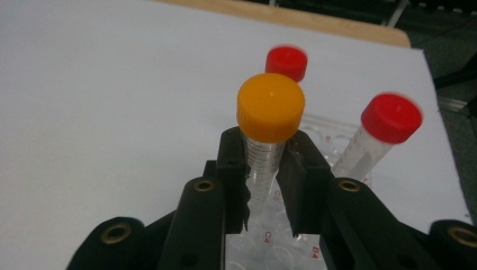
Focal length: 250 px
- the red cap seen at (392, 116) aperture needed: 0.8 inches
- the red cap seen at (392, 116) distance from lens: 3.9 inches
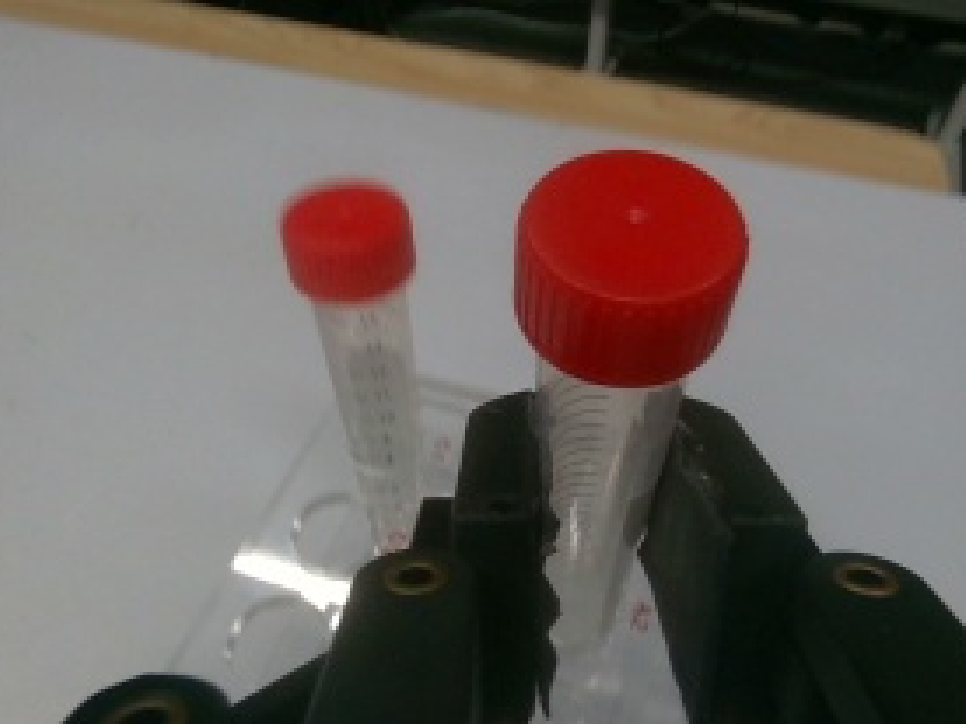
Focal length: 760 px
- the red cap seen at (631, 232) distance from lens: 2.1 inches
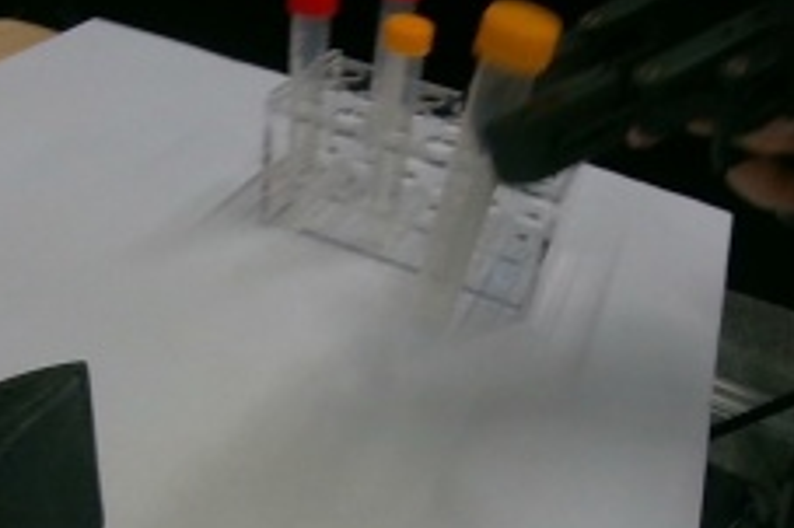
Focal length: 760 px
- the orange cap seen at (522, 26) distance from lens: 8.0 inches
